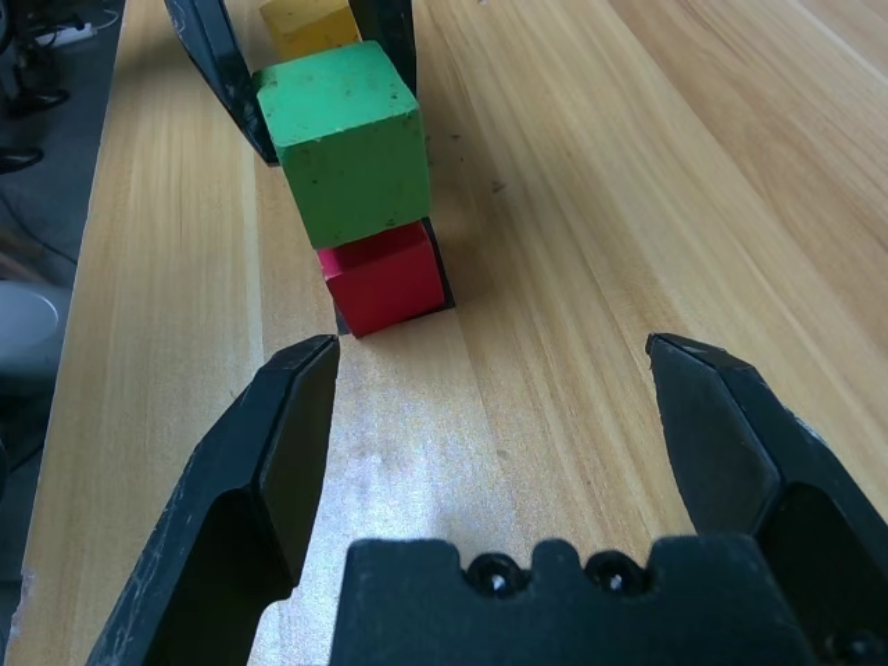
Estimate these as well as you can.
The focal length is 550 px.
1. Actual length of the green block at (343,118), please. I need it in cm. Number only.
5.7
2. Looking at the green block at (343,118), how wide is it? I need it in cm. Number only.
4.0
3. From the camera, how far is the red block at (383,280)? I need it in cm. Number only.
20.2
